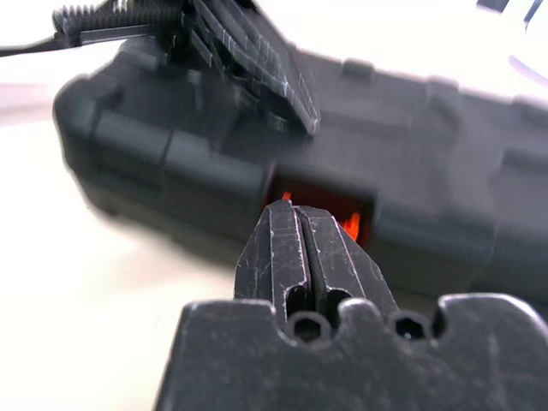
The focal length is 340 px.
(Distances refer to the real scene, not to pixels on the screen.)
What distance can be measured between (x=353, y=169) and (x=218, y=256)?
67 mm

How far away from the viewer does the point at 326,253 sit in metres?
0.07

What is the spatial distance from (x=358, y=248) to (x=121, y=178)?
10.2 cm

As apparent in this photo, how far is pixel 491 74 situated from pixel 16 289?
47.1 cm

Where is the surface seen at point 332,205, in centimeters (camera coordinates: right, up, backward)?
(2.3, -0.1, -12.2)

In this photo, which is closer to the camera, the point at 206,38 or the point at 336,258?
the point at 336,258

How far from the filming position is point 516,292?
11.7 cm

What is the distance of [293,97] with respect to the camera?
0.13 meters

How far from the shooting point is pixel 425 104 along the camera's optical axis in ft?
0.57

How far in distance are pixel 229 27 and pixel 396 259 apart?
0.11 metres

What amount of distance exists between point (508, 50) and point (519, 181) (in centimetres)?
37.9

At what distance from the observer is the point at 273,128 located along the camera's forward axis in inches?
5.39

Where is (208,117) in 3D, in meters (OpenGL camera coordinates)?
(-0.024, 0.034, -0.134)

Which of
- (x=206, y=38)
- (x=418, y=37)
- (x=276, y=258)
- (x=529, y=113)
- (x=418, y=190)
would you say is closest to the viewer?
(x=276, y=258)

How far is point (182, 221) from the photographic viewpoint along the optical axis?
0.14 metres

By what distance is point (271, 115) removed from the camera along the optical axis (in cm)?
14.3

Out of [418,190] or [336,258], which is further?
[418,190]

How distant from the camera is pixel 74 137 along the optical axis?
0.13 metres

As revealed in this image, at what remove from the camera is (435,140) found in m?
0.15

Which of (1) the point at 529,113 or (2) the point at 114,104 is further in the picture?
(1) the point at 529,113

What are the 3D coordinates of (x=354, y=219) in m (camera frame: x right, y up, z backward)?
(0.030, -0.006, -0.121)

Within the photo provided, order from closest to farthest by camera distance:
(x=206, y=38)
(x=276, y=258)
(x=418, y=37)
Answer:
1. (x=276, y=258)
2. (x=206, y=38)
3. (x=418, y=37)

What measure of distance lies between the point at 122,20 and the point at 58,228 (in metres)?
0.09
